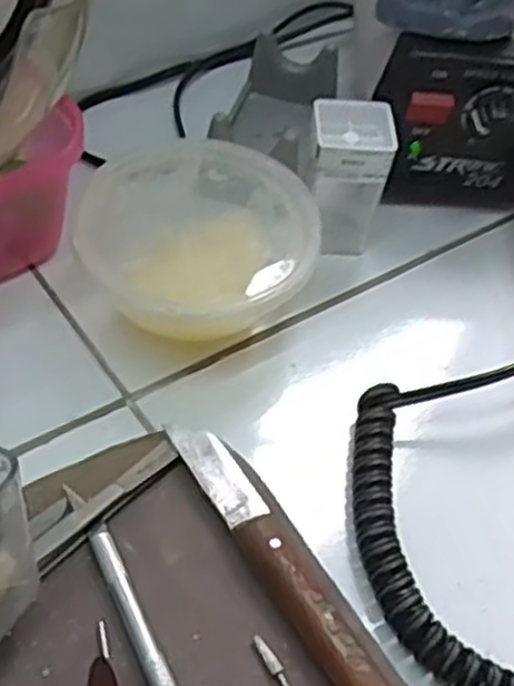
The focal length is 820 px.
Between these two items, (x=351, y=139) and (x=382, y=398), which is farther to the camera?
(x=351, y=139)

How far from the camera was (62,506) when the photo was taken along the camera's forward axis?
0.299 meters

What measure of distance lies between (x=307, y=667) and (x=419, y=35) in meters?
0.272

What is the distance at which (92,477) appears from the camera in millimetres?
309

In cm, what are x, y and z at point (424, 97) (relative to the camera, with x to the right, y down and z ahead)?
(7.4, -10.9, 39.0)

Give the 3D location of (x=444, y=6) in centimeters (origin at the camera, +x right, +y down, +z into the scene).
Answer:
(7.9, -14.1, 37.4)

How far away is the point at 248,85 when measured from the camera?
472mm

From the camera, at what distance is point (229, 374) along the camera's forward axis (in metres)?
0.355

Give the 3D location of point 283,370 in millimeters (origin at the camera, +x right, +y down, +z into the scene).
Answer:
(11, 12, 361)

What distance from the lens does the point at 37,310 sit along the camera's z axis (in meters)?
0.362

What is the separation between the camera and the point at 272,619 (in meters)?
0.279

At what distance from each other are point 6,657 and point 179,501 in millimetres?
84

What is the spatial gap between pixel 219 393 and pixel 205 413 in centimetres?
1.3

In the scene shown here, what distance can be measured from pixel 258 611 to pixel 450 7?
0.265 metres

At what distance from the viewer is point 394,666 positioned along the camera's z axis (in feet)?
0.908

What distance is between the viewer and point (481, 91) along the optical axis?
1.284 feet

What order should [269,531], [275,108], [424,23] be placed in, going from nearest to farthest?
[269,531] → [424,23] → [275,108]

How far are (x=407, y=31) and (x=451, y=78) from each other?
2.8 centimetres

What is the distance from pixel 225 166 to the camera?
385mm

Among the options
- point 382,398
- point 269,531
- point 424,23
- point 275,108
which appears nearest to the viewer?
point 269,531

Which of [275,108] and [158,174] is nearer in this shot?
[158,174]

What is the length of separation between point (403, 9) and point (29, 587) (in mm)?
286
